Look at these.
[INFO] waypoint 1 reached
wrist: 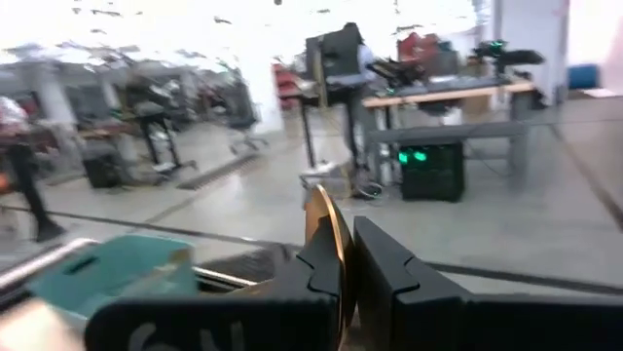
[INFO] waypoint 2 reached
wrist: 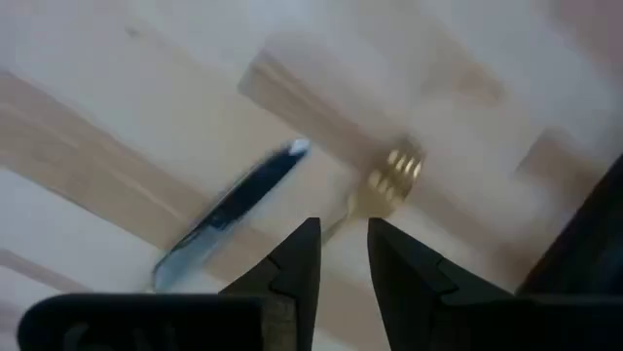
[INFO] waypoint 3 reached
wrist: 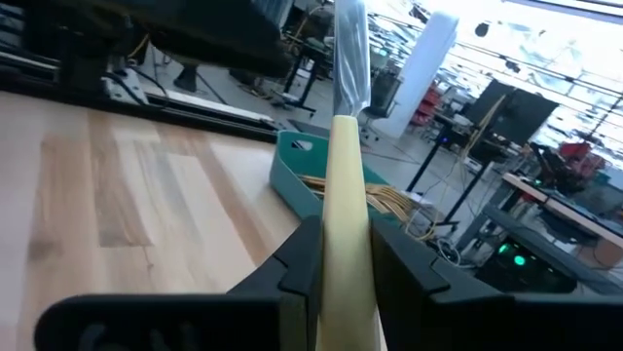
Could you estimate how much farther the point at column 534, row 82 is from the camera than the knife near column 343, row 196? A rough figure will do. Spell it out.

three hundred ninety-five centimetres

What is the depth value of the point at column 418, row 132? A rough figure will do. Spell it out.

five hundred forty-five centimetres

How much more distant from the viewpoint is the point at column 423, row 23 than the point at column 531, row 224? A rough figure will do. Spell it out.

two hundred seventeen centimetres

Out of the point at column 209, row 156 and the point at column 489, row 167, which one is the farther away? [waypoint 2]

the point at column 489, row 167

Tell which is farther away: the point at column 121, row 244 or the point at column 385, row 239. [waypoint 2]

the point at column 121, row 244

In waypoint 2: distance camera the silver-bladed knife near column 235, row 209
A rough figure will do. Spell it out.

seventeen centimetres

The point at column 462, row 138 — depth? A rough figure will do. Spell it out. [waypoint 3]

two hundred eighty-five centimetres

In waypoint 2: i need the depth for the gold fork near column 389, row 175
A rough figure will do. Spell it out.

eighteen centimetres

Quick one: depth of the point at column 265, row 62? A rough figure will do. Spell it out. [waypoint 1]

five hundred twenty-nine centimetres

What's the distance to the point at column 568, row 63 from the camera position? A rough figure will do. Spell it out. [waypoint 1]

four hundred thirty-seven centimetres

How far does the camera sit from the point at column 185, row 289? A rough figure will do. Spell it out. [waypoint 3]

twenty-six centimetres

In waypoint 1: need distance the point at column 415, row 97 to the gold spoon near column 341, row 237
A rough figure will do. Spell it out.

two hundred seventy centimetres

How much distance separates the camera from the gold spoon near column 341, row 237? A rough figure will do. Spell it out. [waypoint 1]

eight centimetres

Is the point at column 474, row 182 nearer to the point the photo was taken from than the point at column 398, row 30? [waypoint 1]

yes

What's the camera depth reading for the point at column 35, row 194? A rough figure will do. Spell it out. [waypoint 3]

twenty-eight centimetres

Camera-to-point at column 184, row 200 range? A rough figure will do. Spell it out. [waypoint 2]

sixteen centimetres

